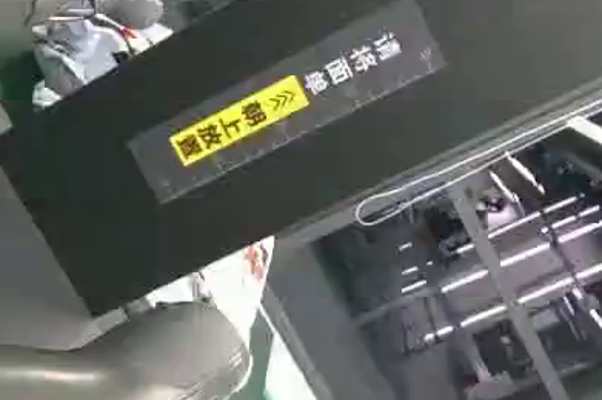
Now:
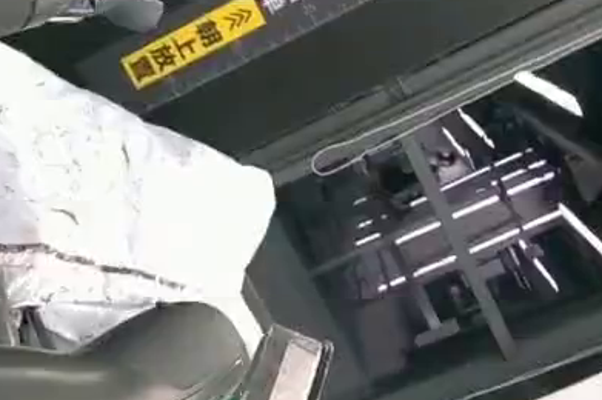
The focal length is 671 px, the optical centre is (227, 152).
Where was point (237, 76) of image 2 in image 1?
[282, 152]
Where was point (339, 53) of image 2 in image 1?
[381, 133]
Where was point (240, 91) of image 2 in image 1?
[285, 169]
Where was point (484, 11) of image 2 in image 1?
[525, 93]
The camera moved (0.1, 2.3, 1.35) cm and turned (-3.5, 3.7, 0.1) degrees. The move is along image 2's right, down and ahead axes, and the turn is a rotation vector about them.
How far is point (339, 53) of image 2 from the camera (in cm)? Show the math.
In image 1: (381, 133)
Lens distortion: small
With the camera's turn undone = (381, 133) rotated by (3.5, -3.7, -0.1) degrees = (336, 92)
Parallax in y = 92 − 53 = 39 px
Pixels from centre = 92 − 152 = -60 px
Depth = (focal length × move down − pixels from centre × move ahead) ÷ parallax = (671 × 2.3 − (-60) × 1.35) ÷ 39 = (1543.3 − (-81)) ÷ 39 = 1624.3 ÷ 39 = 41.6 cm
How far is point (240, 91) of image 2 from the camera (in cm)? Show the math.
In image 1: (285, 169)
Lens distortion: small
With the camera's turn undone = (285, 169) rotated by (3.5, -3.7, -0.1) degrees = (242, 128)
Parallax in y = 128 − 91 = 37 px
Pixels from centre = 128 − 152 = -24 px
Depth = (focal length × move down − pixels from centre × move ahead) ÷ parallax = (671 × 2.3 − (-24) × 1.35) ÷ 37 = (1543.3 − (-32.4)) ÷ 37 = 1575.7 ÷ 37 = 42.6 cm
